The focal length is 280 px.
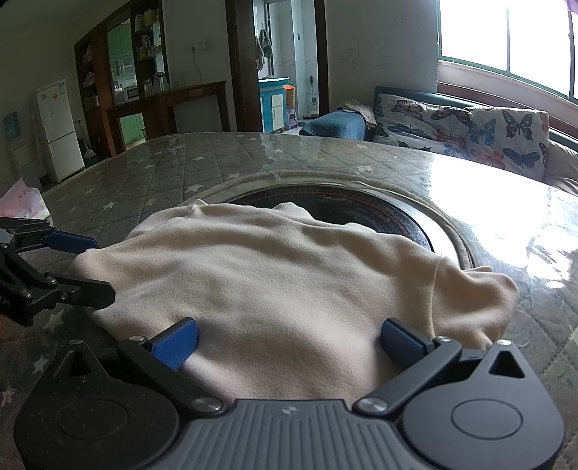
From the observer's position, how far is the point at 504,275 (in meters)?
0.14

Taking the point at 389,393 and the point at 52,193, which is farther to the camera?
the point at 52,193

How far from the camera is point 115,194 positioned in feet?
1.22

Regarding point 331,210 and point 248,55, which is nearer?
point 331,210

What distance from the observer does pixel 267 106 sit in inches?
120.40

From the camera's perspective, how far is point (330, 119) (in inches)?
51.23

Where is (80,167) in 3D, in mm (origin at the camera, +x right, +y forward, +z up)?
(-3164, 3363, 1089)

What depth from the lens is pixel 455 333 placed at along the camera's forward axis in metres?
0.12

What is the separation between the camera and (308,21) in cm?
356.3

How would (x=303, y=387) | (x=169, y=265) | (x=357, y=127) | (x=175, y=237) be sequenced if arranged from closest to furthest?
(x=303, y=387)
(x=169, y=265)
(x=175, y=237)
(x=357, y=127)

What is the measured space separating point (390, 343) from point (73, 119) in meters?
5.35

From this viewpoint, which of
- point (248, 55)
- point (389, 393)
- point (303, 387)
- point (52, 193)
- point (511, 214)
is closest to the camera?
point (389, 393)

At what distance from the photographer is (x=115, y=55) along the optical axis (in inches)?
134.52

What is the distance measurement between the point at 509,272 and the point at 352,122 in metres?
1.30

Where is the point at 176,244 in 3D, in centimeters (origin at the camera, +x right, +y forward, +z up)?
(-8.6, 20.5, -0.6)

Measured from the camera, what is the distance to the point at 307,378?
0.366ft

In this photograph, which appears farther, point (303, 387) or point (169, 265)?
point (169, 265)

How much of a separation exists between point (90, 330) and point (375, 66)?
6.809ft

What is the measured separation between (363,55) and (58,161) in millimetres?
4031

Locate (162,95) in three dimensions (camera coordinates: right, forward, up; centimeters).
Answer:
(-92.5, 175.4, 104.9)

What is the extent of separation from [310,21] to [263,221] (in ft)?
15.65

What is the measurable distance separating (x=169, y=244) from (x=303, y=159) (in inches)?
10.64

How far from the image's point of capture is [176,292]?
0.16 metres
